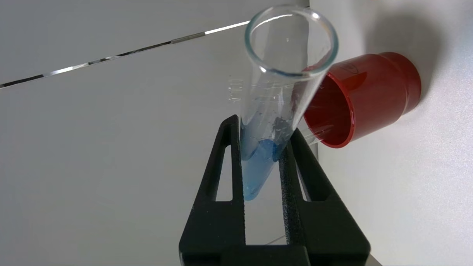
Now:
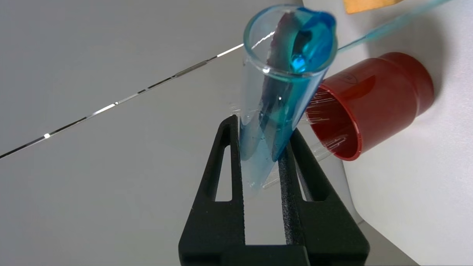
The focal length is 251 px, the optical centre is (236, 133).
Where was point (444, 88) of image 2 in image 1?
[430, 91]
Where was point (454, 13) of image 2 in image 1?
[454, 20]
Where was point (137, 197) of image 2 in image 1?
[111, 165]
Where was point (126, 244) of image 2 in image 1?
[93, 213]
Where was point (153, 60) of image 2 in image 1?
[148, 22]
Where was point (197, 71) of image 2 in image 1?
[194, 41]
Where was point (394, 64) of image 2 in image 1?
[391, 62]
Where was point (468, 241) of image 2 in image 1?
[422, 233]
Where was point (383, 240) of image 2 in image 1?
hidden
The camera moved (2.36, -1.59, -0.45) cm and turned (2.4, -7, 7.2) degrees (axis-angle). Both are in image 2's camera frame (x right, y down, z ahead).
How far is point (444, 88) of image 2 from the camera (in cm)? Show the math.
Match in image 1: (430, 91)
Lens distortion: small
Without the rotation = (430, 91) rotated by (-2.4, 7, -7.2) degrees = (475, 69)
Parallax in x = 475 - 444 = 31 px
Pixels from centre = 475 - 236 = 239 px
Depth = (focal length * move right - pixels from centre * move ahead) / parallax = (251 * 2.36 - 239 * (-0.45)) / 31 = (592.36 - (-107.55)) / 31 = 699.91 / 31 = 22.6 cm
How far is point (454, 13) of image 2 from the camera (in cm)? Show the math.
Match in image 1: (454, 20)
Lens distortion: small
Without the rotation = (454, 20) rotated by (-2.4, 7, -7.2) degrees = (491, -11)
Parallax in x = 491 - 454 = 37 px
Pixels from centre = 491 - 236 = 255 px
Depth = (focal length * move right - pixels from centre * move ahead) / parallax = (251 * 2.36 - 255 * (-0.45)) / 37 = (592.36 - (-114.75)) / 37 = 707.11 / 37 = 19.1 cm
